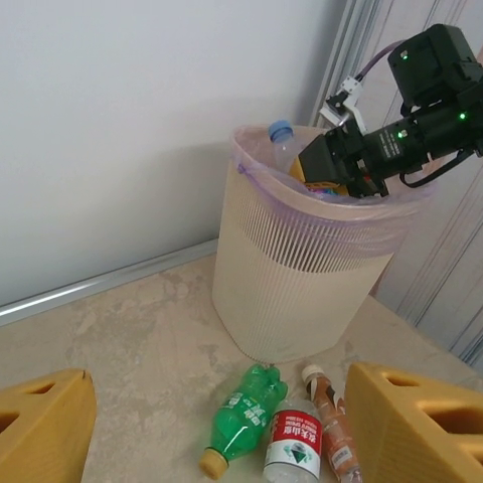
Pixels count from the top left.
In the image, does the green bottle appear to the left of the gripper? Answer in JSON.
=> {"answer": false}
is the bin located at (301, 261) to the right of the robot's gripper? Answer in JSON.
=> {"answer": true}
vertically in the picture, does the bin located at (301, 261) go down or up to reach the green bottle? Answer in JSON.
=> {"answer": "down"}
